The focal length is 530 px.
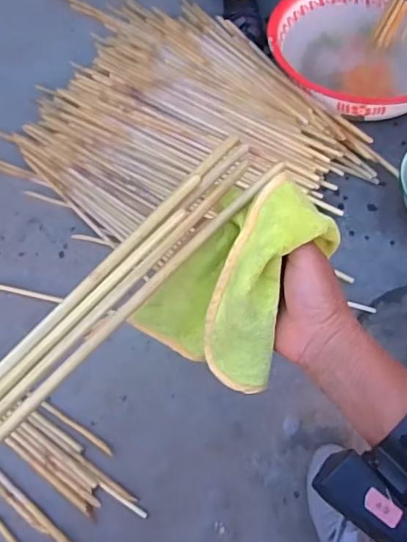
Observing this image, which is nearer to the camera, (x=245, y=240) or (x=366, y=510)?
(x=366, y=510)

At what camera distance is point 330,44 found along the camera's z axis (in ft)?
3.50

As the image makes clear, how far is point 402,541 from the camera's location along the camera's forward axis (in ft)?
1.03

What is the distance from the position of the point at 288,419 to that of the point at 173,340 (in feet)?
1.34

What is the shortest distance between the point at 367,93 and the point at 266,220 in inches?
31.01

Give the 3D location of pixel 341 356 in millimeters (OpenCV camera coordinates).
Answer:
(92, 57, 343)

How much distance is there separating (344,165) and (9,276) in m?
0.63

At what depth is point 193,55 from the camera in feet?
3.60

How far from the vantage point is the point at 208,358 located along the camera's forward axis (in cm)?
38.8

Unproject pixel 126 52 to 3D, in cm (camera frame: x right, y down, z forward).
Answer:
(-15.5, -45.1, 110.2)

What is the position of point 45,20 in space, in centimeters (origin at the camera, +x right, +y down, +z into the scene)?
(-36.1, -58.4, 125.8)

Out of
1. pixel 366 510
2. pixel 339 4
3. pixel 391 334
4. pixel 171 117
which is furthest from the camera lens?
pixel 339 4

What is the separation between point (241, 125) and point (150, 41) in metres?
0.36

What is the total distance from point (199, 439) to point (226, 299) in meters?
0.46

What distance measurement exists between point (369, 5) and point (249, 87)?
12.98 inches

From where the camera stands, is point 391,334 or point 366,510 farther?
point 391,334

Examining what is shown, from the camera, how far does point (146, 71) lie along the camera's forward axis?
1045mm

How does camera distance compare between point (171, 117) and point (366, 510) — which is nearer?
point (366, 510)

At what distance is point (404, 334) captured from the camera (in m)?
0.80

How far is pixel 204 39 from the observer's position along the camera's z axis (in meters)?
1.12

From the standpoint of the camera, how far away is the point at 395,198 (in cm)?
93.1

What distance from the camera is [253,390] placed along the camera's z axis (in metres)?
0.38

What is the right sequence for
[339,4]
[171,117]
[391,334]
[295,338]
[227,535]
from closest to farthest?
1. [295,338]
2. [227,535]
3. [391,334]
4. [171,117]
5. [339,4]
